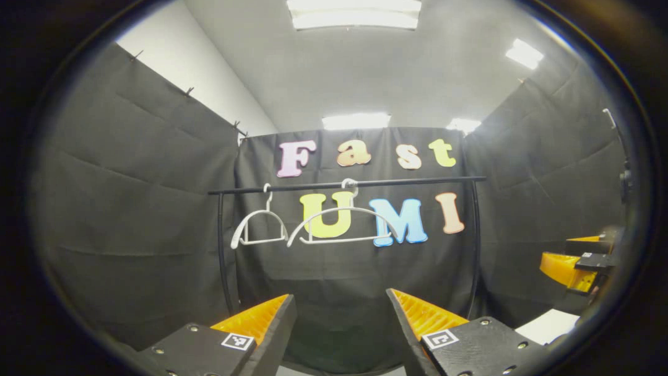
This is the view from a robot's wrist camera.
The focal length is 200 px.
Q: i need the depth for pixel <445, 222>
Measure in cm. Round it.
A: Approximately 100 centimetres
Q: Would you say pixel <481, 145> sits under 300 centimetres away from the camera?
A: Yep
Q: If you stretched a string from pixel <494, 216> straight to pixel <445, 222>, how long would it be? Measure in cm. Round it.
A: Approximately 36 centimetres
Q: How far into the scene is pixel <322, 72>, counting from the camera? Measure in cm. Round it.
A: Approximately 230 centimetres
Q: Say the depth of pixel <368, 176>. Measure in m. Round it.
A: Approximately 1.28 metres
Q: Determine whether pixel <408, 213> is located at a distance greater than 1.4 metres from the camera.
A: Nope
